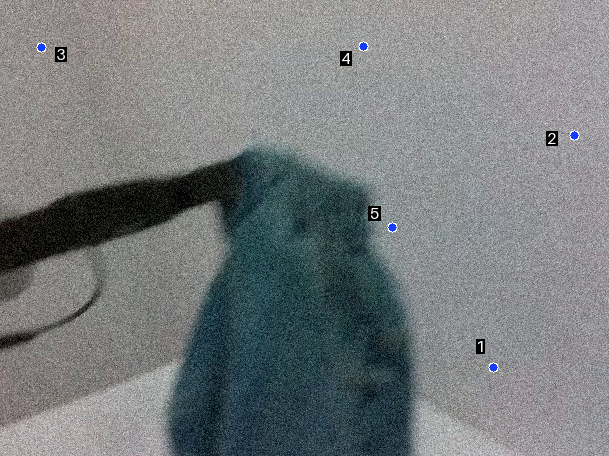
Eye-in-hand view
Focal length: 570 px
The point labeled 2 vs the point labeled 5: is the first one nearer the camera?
Yes
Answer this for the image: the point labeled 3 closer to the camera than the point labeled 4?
No
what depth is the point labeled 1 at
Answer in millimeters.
Roughly 475 mm
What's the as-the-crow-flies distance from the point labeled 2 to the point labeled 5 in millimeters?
Roughly 203 mm
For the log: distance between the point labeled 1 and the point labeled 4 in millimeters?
Roughly 287 mm
